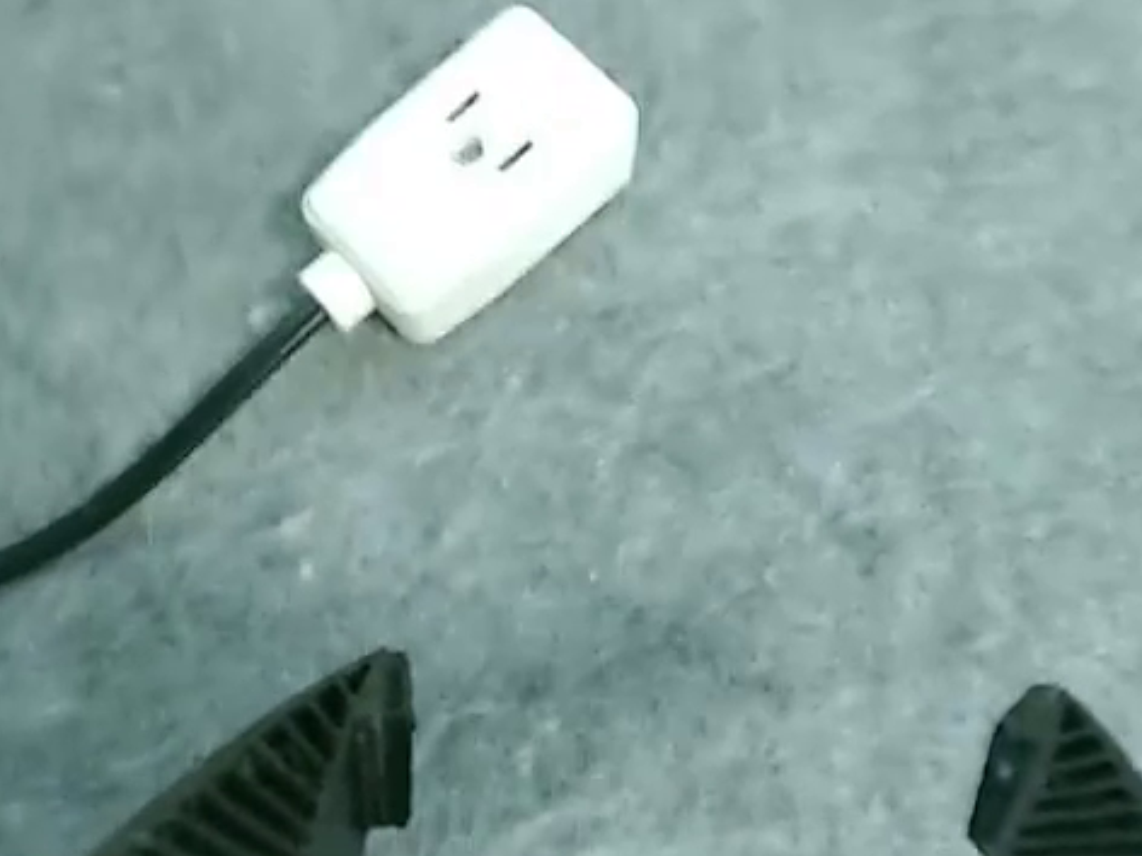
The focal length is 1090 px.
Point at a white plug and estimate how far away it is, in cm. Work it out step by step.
Position in the image: (509, 146)
Edge pixels: (323, 305), (598, 68)
Span in the image = sqrt((598 - 323)^2 + (305 - 68)^2) = 363 px
Physical span ≈ 5.5 cm
Distance from the camera = focal length * physical span / span in the image = 1090 * 5.5 / 363 = 16.5 cm
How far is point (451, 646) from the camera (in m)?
0.165
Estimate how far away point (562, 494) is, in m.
0.170
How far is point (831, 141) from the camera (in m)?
0.184
